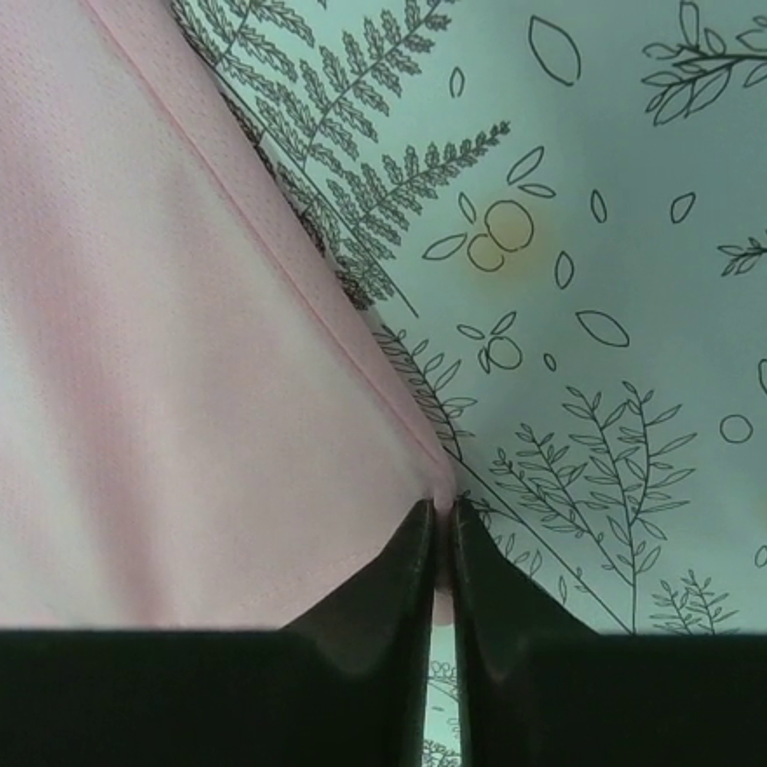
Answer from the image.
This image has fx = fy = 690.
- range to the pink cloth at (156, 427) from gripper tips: 6.9 centimeters
